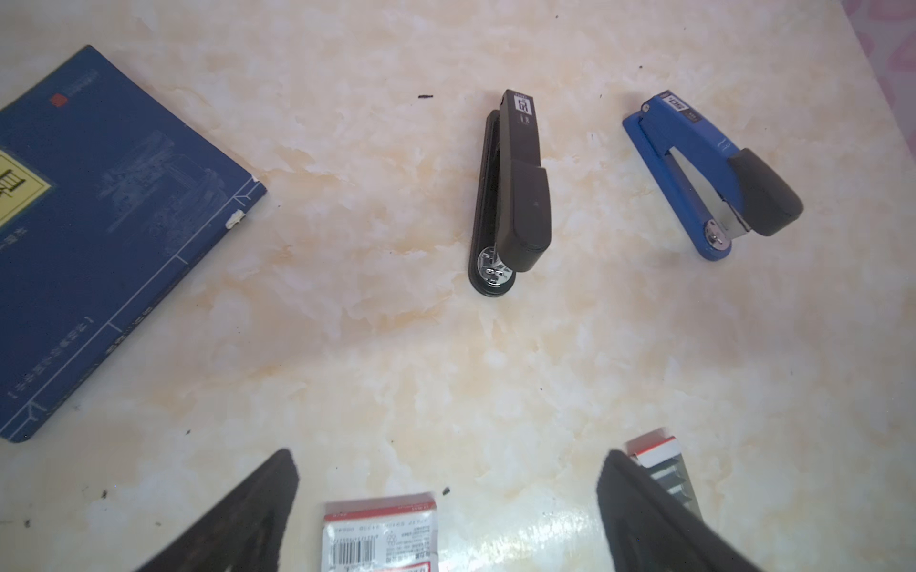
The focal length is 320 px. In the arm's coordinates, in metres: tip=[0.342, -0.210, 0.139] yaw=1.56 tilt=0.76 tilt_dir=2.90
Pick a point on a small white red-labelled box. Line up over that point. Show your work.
Small white red-labelled box: at (379, 537)
Spot straight below the gripper: (402, 419)
Error right in the image ≈ -0.012 m
Error up in the image ≈ -0.060 m
Image right, in the arm's axes = (cos(yaw), sin(yaw)) = (cos(1.56), sin(1.56)) = (0.011, 1.000)
Image up, in the arm's axes = (-sin(yaw), cos(yaw)) = (-1.000, 0.011)
Move = error right · image right + error up · image up = -0.012 · (0.011, 1.000) + (-0.060) · (-1.000, 0.011) = (0.060, -0.013) m
Target = tip + move = (0.342, -0.210) + (0.060, -0.013) = (0.402, -0.223) m
Length of the move = √(0.060² + (-0.013)²) = 0.061 m
Lined up to begin with (within 0.02 m)? 0.061 ≥ 0.02, so no
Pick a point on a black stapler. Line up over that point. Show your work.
Black stapler: at (515, 198)
Spot straight below the gripper: (402, 419)
Error right in the image ≈ 0.059 m
Error up in the image ≈ 0.125 m
Image right, in the arm's axes = (cos(yaw), sin(yaw)) = (cos(1.56), sin(1.56)) = (0.011, 1.000)
Image up, in the arm's axes = (-sin(yaw), cos(yaw)) = (-1.000, 0.011)
Move = error right · image right + error up · image up = 0.059 · (0.011, 1.000) + 0.125 · (-1.000, 0.011) = (-0.124, 0.060) m
Target = tip + move = (0.342, -0.210) + (-0.124, 0.060) = (0.218, -0.150) m
Length of the move = √((-0.124)² + 0.060²) = 0.138 m
Lined up to begin with (within 0.02 m)? 0.138 ≥ 0.02, so no
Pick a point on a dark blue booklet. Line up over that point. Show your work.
Dark blue booklet: at (99, 223)
Spot straight below the gripper: (402, 419)
Error right in the image ≈ -0.189 m
Error up in the image ≈ 0.112 m
Image right, in the arm's axes = (cos(yaw), sin(yaw)) = (cos(1.56), sin(1.56)) = (0.011, 1.000)
Image up, in the arm's axes = (-sin(yaw), cos(yaw)) = (-1.000, 0.011)
Move = error right · image right + error up · image up = -0.189 · (0.011, 1.000) + 0.112 · (-1.000, 0.011) = (-0.114, -0.188) m
Target = tip + move = (0.342, -0.210) + (-0.114, -0.188) = (0.228, -0.398) m
Length of the move = √((-0.114)² + (-0.188)²) = 0.220 m
Lined up to begin with (within 0.02 m)? 0.220 ≥ 0.02, so no
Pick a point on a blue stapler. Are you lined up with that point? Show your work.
Blue stapler: at (713, 173)
Spot straight below the gripper: (402, 419)
Error right in the image ≈ 0.251 m
Error up in the image ≈ 0.180 m
Image right, in the arm's axes = (cos(yaw), sin(yaw)) = (cos(1.56), sin(1.56)) = (0.011, 1.000)
Image up, in the arm's axes = (-sin(yaw), cos(yaw)) = (-1.000, 0.011)
Move = error right · image right + error up · image up = 0.251 · (0.011, 1.000) + 0.180 · (-1.000, 0.011) = (-0.177, 0.253) m
Target = tip + move = (0.342, -0.210) + (-0.177, 0.253) = (0.165, 0.043) m
Length of the move = √((-0.177)² + 0.253²) = 0.309 m
Lined up (within 0.02 m)? 0.309 ≥ 0.02, so no
